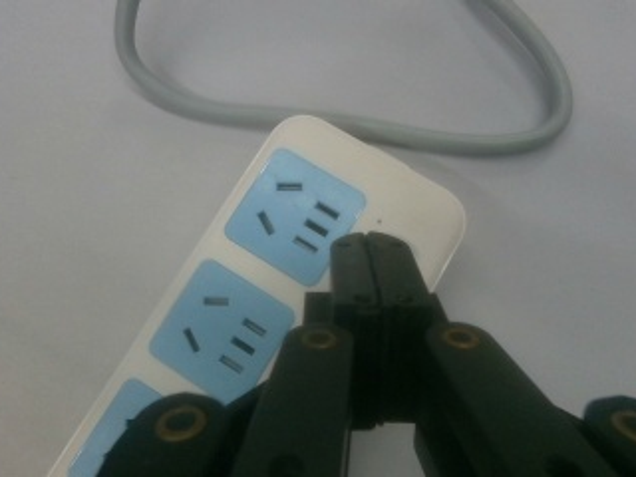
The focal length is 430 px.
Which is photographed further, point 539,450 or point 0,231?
point 0,231

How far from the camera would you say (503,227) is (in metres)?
0.162

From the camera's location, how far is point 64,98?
18.0 cm

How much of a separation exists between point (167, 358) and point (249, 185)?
59 mm

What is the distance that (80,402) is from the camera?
16.0cm

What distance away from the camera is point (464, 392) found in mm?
59

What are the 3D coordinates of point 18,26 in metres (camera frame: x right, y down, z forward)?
(-0.128, -0.091, 0.186)

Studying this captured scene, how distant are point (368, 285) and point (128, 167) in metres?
0.127

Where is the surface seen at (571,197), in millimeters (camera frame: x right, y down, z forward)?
(97, -16, 162)

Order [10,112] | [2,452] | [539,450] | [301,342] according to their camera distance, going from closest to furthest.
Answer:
[539,450], [301,342], [2,452], [10,112]

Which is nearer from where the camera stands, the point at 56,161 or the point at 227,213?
the point at 227,213

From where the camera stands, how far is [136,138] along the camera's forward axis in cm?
17.5

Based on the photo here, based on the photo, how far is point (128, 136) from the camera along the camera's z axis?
0.576 ft

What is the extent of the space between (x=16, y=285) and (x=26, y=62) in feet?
0.307

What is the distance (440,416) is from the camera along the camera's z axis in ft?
0.213

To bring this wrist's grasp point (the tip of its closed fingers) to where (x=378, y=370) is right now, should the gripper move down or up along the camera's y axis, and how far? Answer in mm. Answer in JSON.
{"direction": "down", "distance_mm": 18}

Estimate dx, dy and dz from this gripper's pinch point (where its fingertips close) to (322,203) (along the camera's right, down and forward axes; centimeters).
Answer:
(-1.0, -1.7, 2.5)

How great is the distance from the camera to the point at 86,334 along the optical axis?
0.164 metres

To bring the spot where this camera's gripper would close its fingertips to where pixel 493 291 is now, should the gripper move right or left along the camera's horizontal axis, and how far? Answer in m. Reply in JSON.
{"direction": "right", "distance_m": 0.054}

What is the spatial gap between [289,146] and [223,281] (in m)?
0.048

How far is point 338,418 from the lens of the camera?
54 millimetres

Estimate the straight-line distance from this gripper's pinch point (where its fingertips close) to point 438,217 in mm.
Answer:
37

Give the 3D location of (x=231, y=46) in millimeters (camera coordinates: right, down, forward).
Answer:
(-36, -80, 180)

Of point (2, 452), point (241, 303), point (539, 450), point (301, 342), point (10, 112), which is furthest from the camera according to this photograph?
point (10, 112)

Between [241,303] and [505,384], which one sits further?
[241,303]

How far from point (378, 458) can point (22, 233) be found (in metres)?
0.160

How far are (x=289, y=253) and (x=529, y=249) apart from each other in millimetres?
92
